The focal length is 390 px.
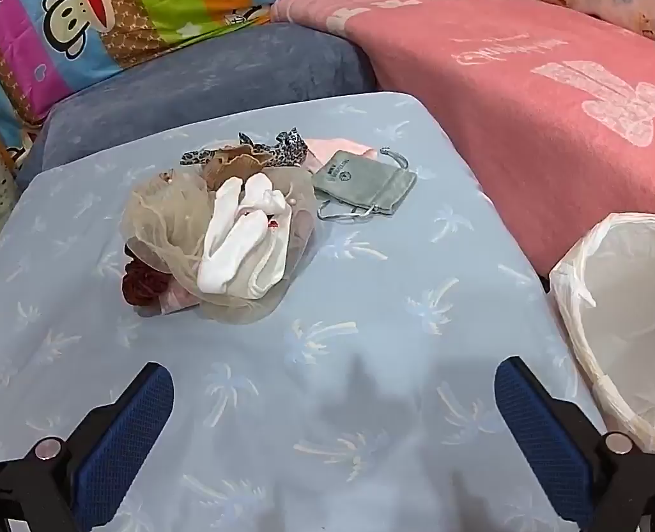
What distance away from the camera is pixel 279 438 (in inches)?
9.46

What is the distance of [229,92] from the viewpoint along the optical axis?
68.3 cm

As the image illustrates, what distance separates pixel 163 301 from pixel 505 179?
0.472m

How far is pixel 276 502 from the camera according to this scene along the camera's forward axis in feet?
0.694

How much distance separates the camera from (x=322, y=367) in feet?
0.890

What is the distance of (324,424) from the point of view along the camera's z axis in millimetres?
244

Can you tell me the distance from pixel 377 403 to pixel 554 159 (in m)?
0.378

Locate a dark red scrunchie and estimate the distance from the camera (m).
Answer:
(144, 282), 0.303 m

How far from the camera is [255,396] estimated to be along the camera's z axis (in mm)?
262

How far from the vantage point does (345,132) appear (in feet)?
1.552

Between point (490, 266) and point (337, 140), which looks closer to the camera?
point (490, 266)

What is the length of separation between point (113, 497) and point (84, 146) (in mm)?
709

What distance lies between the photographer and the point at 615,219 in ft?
0.995

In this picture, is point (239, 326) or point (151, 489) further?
point (239, 326)

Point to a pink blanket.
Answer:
(613, 138)

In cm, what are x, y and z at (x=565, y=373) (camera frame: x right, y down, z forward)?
(17.0, 7.9, 23.7)

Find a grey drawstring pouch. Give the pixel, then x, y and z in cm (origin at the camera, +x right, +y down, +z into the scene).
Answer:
(363, 183), at (3.7, -8.3, 39.0)

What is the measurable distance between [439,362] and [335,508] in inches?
4.82

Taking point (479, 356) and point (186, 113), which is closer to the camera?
point (479, 356)

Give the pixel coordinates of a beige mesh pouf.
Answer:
[163, 221]

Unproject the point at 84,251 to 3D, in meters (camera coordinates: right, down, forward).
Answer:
(-0.277, -0.014, 0.388)
